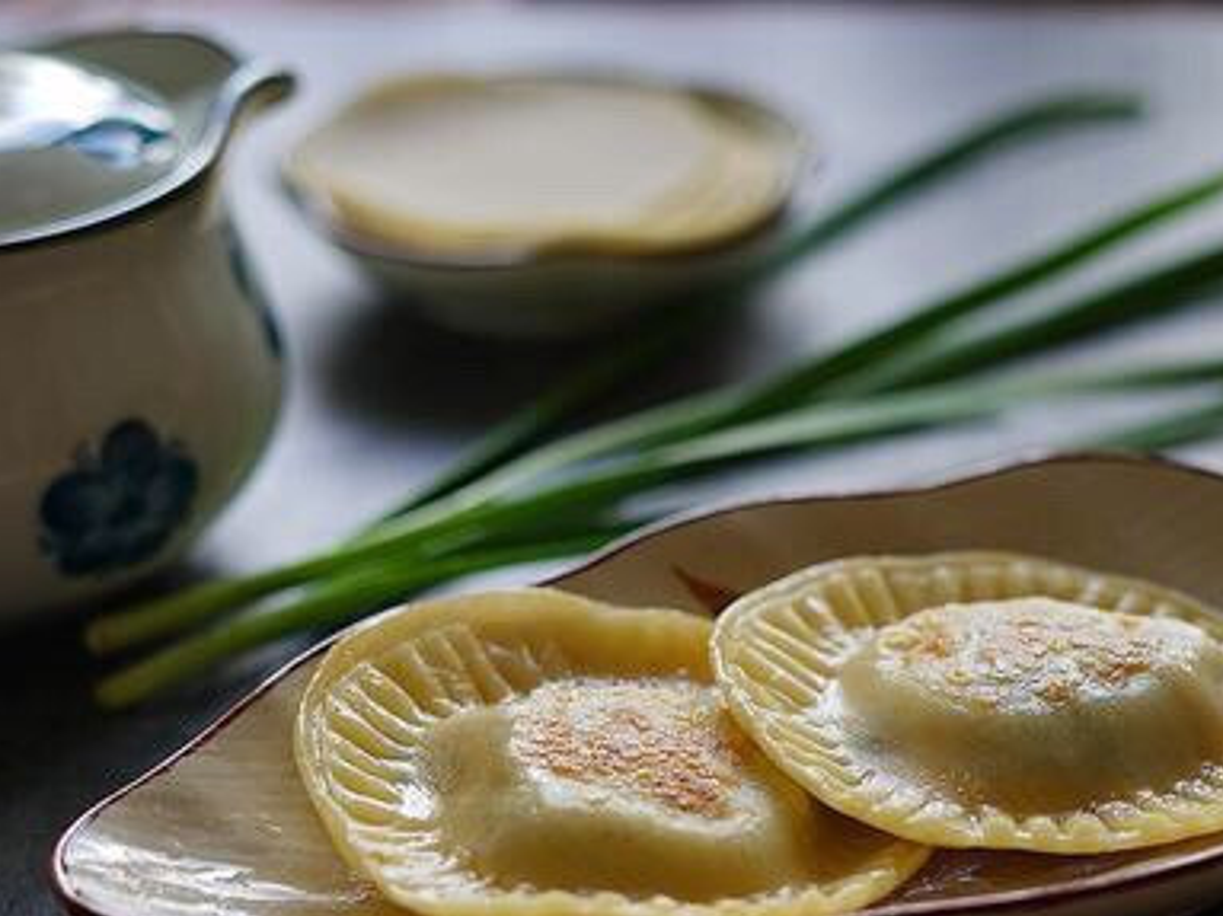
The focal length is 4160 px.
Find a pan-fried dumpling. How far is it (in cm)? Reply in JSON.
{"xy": [1026, 700], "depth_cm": 56.2}
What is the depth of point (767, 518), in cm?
61.8
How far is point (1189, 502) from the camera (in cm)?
62.9
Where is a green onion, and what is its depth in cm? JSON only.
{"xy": [930, 362], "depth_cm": 71.0}
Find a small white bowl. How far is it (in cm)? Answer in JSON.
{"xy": [563, 269], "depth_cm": 73.9}
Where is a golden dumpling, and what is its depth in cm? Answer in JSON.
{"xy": [566, 777], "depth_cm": 54.8}
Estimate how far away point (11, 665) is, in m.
0.645
